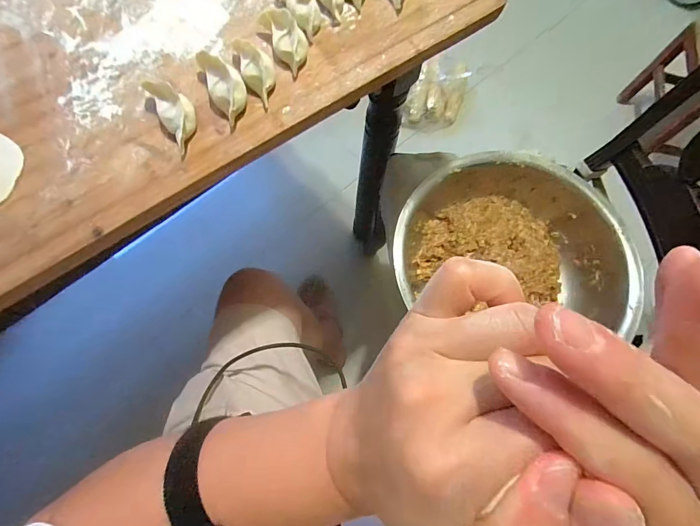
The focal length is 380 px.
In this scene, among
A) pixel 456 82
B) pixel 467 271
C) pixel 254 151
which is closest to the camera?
pixel 467 271

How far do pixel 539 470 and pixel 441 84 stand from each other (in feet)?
4.13

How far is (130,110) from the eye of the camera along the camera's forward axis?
315 mm

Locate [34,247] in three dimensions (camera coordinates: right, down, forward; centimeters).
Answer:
(-23.0, -1.2, 27.3)

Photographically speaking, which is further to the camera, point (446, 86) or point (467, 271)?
point (446, 86)

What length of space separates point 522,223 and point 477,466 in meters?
0.56

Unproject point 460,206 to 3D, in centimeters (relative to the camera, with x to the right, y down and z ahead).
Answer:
(18.4, -9.6, 62.4)

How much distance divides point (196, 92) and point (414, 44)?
20.5 centimetres

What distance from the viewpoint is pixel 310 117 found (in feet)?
1.07

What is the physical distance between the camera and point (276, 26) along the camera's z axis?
0.33 m

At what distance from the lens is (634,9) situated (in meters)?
1.55

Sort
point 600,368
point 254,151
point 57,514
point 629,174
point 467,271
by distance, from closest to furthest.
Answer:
point 600,368
point 467,271
point 57,514
point 254,151
point 629,174

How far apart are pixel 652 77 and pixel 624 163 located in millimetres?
853

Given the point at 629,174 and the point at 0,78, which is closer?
the point at 0,78

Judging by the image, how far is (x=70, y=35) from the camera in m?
0.34

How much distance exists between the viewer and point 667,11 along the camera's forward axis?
1.49m

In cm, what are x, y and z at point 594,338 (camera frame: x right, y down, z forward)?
(6.3, 1.9, 9.8)

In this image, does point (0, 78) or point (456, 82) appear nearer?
point (0, 78)

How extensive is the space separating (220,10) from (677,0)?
1939 mm

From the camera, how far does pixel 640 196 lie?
2.085 feet

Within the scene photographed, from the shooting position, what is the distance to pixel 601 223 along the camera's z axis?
0.56m

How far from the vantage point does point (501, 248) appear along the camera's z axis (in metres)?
0.58

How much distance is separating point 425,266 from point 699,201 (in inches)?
16.31
